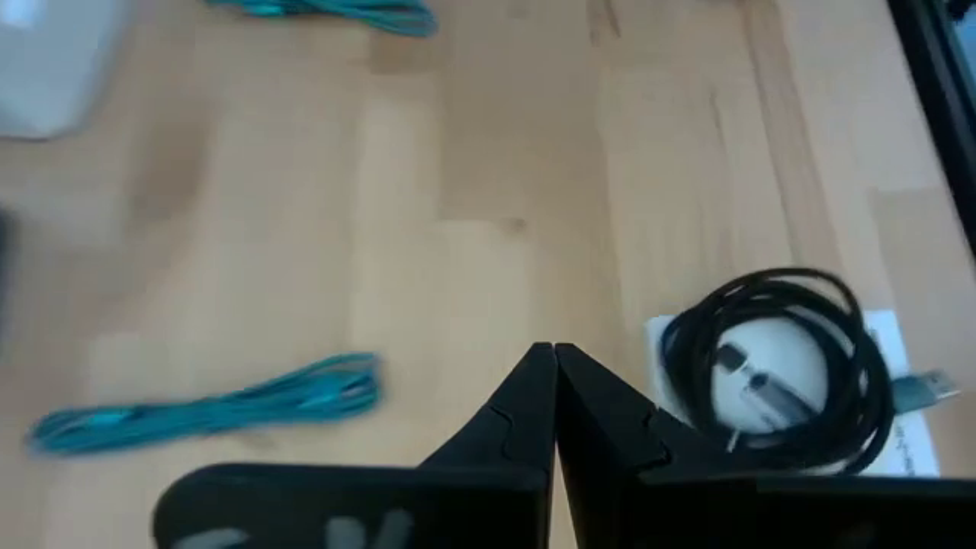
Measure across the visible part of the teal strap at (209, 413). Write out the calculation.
Real span ~ 17.1 cm
Edge pixels: (33, 448), (377, 380)
Span in pixels = sqrt((377 - 33)**2 + (448 - 380)**2) = 351 px
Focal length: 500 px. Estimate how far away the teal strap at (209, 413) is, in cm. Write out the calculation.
Distance from the camera = focal length * real span / span in pixels = 500 * 17.1 / 351 = 24.4 cm
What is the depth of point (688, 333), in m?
0.223
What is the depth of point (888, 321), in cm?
24.3
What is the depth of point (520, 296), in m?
0.260
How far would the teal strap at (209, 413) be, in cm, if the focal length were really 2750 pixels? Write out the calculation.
Distance from the camera = focal length * real span / span in pixels = 2750 * 17.1 / 351 = 134.0 cm
